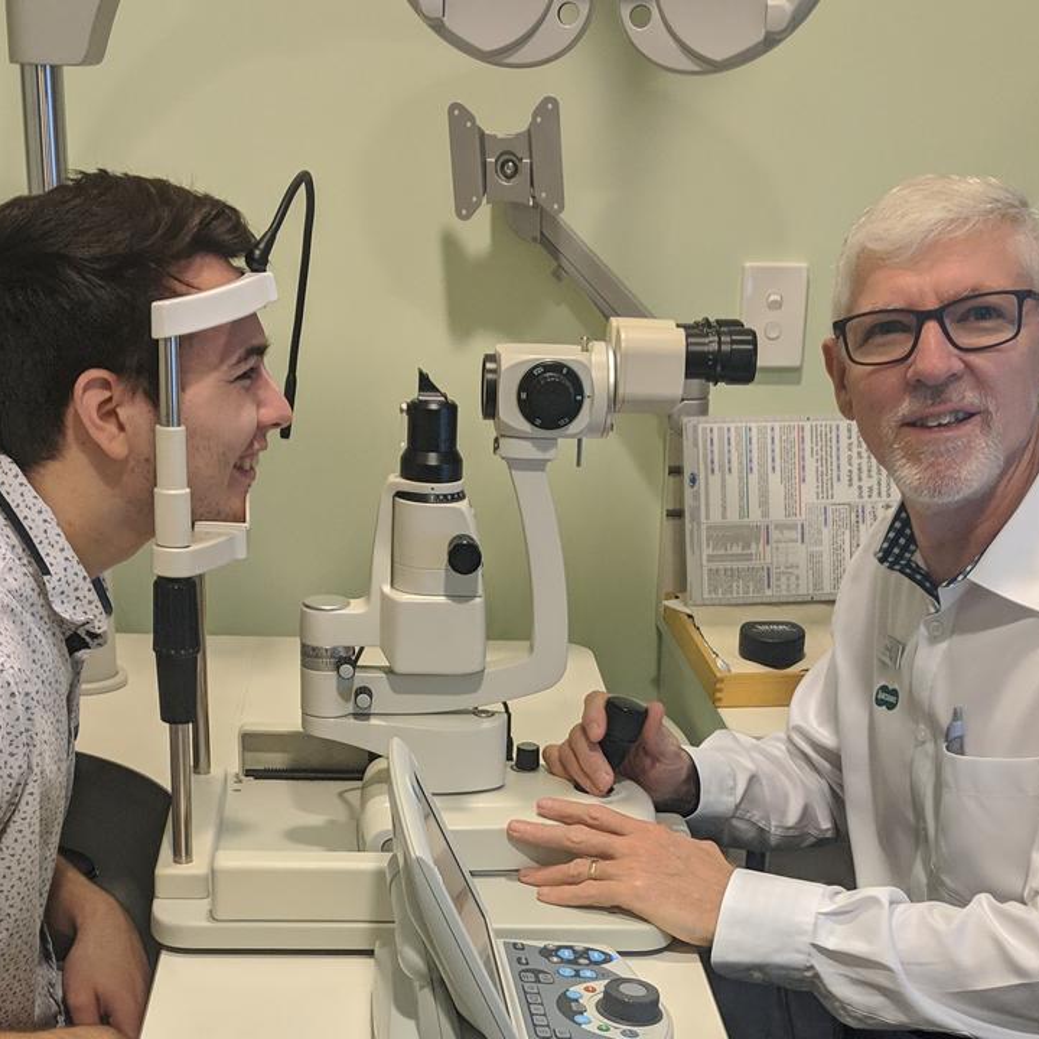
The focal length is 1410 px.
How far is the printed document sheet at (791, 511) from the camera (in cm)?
211.7
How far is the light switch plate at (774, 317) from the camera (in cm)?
211.9
